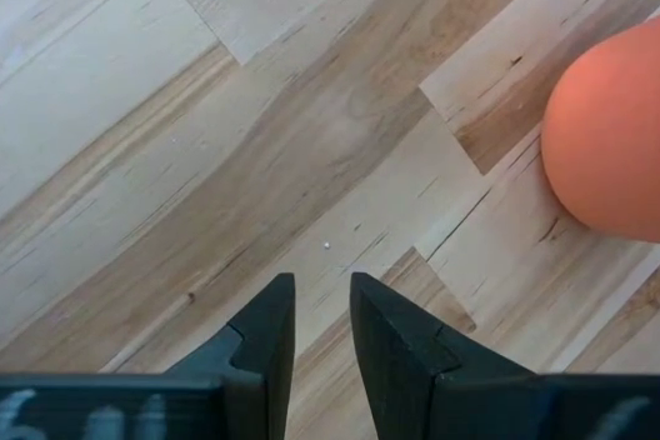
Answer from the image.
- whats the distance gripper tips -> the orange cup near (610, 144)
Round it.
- Around 4 inches.
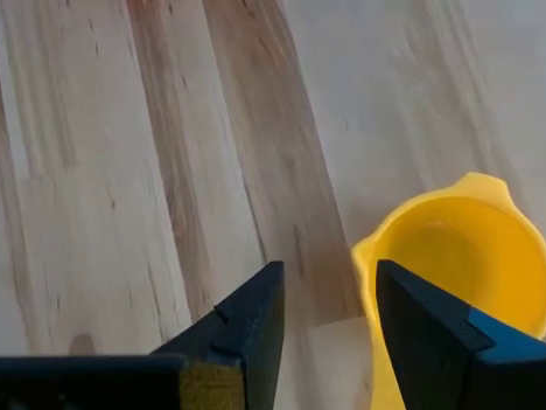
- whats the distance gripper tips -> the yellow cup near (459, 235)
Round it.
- Around 4 inches.
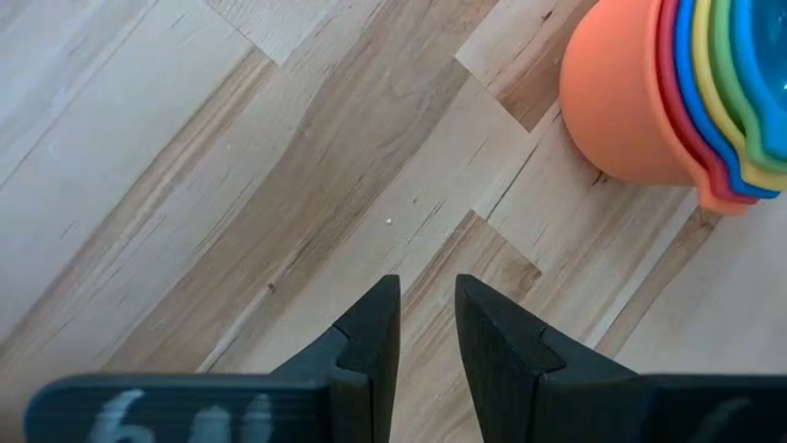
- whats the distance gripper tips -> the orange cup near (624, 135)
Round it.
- Around 3 inches.
